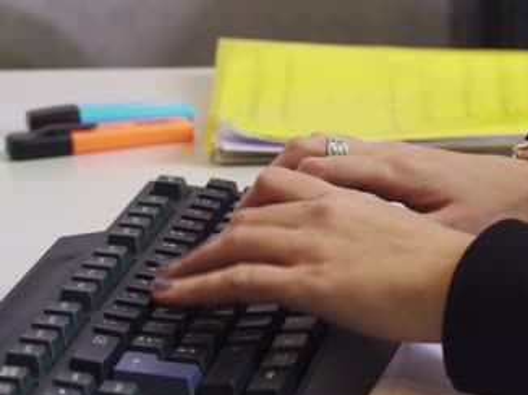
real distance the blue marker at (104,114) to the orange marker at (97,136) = 0.024 meters
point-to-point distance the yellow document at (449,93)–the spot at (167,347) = 0.402 meters
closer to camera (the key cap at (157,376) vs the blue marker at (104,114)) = the key cap
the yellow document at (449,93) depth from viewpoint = 1.141 meters
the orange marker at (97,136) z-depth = 1.080 meters
